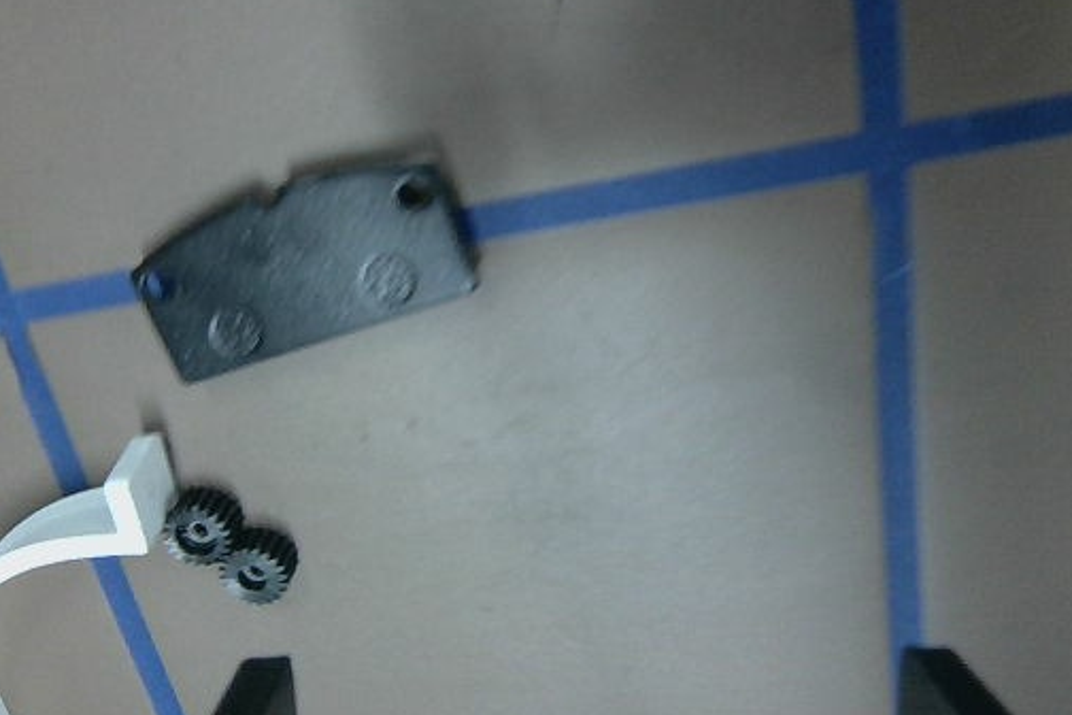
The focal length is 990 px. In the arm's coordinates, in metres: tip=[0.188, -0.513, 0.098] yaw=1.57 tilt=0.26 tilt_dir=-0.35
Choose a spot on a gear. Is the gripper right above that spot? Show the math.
Gear: pixel (203, 526)
Where the gripper would land: (599, 376)
Error right in the picture ~ -0.119 m
Error up in the picture ~ -0.050 m
Picture right, in the arm's axes = (cos(yaw), sin(yaw)) = (cos(1.57), sin(1.57)) = (0.001, 1.000)
Picture up, in the arm's axes = (-sin(yaw), cos(yaw)) = (-1.000, 0.001)
Move = error right * picture right + error up * picture up = -0.119 * (0.001, 1.000) + (-0.050) * (-1.000, 0.001) = (0.050, -0.119) m
New position = tip + move = (0.188, -0.513) + (0.050, -0.119) = (0.238, -0.632) m
Length of the move = sqrt(0.050**2 + (-0.119)**2) = 0.129 m
Lined up (within 0.02 m)? 0.129 >= 0.02, so no
